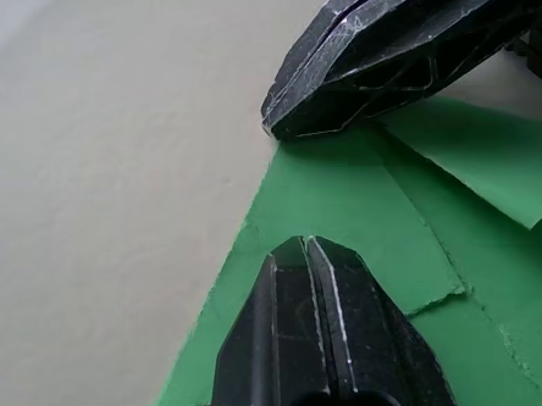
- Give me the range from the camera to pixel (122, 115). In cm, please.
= 13.0
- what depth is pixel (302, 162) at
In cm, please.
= 11.8
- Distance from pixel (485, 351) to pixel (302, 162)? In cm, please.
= 5.8
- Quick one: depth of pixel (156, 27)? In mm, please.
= 150
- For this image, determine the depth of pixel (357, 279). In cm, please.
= 7.3
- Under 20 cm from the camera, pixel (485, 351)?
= Yes.
